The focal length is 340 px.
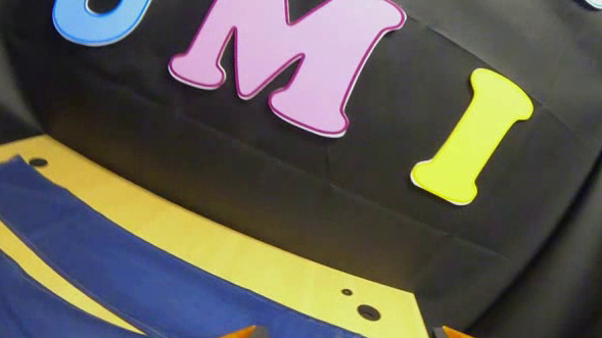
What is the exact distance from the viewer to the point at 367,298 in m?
0.705

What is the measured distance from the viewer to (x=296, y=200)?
2.306ft

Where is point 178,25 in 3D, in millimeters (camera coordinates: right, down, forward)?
(-254, -326, 569)

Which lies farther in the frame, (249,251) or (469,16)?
(249,251)

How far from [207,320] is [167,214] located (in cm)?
35.8

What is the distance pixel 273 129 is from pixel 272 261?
1.126 ft

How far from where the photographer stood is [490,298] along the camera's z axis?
761 mm

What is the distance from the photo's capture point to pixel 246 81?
594 mm

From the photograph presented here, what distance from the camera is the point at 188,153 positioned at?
2.263 feet

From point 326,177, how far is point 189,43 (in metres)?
0.416

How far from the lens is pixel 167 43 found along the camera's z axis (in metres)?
0.587

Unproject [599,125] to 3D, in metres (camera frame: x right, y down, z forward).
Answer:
(0.696, -0.136, 0.533)

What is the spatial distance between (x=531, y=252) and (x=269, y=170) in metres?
0.707

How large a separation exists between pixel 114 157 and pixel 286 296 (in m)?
0.553

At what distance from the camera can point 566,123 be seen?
1.800 ft

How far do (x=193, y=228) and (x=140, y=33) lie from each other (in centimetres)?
51.2

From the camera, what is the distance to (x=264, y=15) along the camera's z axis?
54.0cm

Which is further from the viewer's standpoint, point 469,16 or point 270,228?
point 270,228

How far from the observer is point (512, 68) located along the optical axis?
529 millimetres

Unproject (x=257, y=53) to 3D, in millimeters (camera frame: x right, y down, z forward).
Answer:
(-86, -241, 570)
